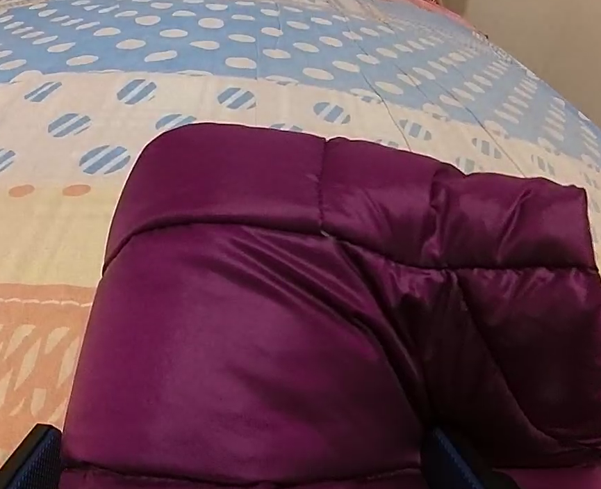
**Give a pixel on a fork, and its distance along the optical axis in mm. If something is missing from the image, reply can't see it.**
can't see it

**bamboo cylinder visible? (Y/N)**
N

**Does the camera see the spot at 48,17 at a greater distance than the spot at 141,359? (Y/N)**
Y

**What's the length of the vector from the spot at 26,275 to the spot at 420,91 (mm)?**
A straight line from the spot at 26,275 to the spot at 420,91 would be 394 millimetres long.

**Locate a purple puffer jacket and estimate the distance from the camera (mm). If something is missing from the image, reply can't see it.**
287,381, 82 millimetres

